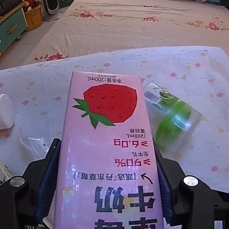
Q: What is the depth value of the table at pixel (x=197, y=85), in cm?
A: It's 26.7 centimetres away.
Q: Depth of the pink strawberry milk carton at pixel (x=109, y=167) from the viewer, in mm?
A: Around 90 millimetres.
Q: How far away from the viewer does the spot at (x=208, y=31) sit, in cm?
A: Around 139.4 centimetres.
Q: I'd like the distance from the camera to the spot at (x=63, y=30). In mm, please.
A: Maybe 1449 millimetres.
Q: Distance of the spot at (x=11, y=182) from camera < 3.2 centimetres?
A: no
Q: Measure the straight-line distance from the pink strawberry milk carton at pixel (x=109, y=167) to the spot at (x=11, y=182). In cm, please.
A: ~4.5 centimetres
